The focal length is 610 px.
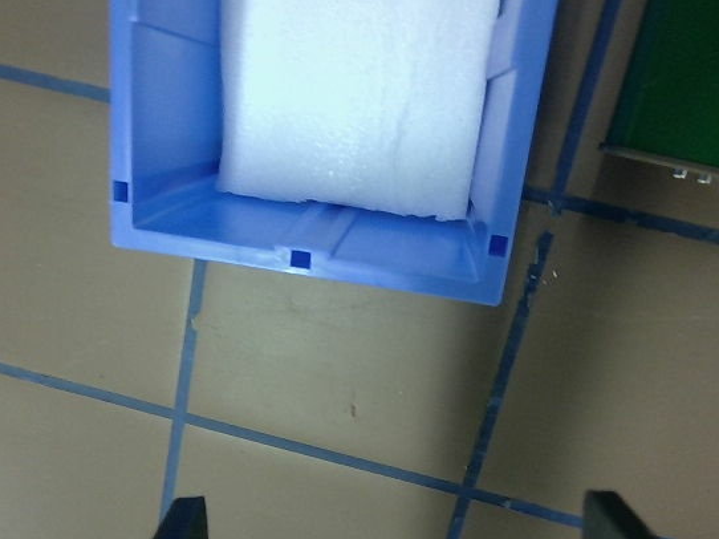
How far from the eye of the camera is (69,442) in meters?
0.529

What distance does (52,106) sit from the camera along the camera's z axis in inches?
17.79

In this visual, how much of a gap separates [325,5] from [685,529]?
466 mm

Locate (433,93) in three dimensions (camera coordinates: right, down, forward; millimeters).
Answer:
(46, -111, 390)

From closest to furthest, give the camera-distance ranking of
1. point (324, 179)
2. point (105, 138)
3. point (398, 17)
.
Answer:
point (398, 17)
point (324, 179)
point (105, 138)

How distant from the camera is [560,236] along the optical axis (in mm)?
431

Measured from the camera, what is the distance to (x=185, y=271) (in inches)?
18.62

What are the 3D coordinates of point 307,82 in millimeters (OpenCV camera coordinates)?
(-34, -120, 397)

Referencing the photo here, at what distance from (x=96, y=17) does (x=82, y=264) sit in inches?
7.25

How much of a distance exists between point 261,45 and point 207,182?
0.094 meters

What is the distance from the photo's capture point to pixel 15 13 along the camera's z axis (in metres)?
0.438

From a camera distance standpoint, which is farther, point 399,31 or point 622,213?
point 622,213

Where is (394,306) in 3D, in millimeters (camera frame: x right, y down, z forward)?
(26, 27, 459)

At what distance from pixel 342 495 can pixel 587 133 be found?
337 millimetres

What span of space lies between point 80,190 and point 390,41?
0.853 feet

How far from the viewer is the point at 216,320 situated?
1.576 feet

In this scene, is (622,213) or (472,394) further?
(472,394)

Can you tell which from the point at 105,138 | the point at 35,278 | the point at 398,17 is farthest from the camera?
the point at 35,278

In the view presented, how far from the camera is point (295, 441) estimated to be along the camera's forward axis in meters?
0.499

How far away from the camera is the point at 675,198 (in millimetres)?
415

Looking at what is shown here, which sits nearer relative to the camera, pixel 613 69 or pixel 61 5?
pixel 613 69

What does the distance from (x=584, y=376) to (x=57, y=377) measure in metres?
0.426

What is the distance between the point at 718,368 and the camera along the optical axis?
441 millimetres
